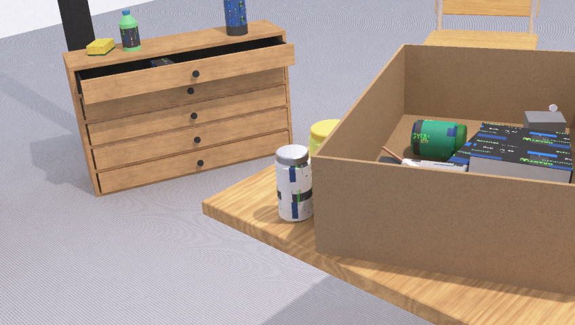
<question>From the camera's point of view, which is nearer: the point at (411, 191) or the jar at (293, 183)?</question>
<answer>the point at (411, 191)</answer>
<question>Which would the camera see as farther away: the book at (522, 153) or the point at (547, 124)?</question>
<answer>the point at (547, 124)</answer>
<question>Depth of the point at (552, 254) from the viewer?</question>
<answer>approximately 896 mm</answer>
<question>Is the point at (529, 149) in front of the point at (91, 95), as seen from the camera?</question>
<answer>yes</answer>
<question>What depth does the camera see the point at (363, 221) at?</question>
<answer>approximately 988 mm</answer>
